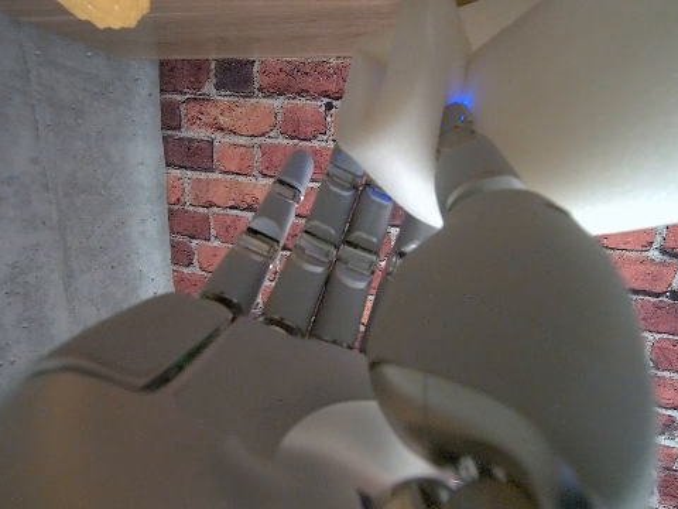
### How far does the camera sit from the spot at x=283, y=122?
62.5cm.

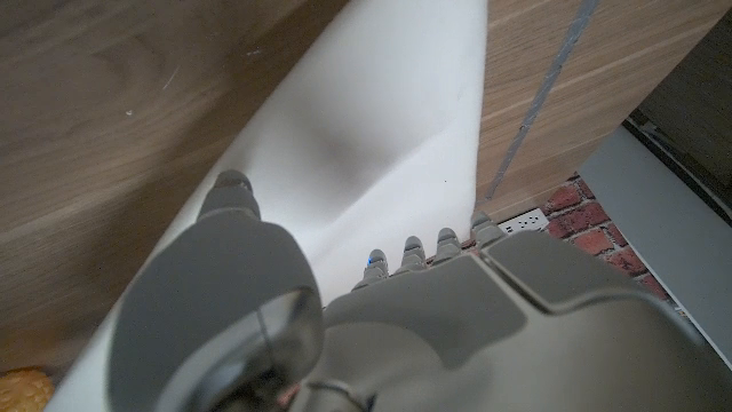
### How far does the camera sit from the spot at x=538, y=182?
53.3cm.

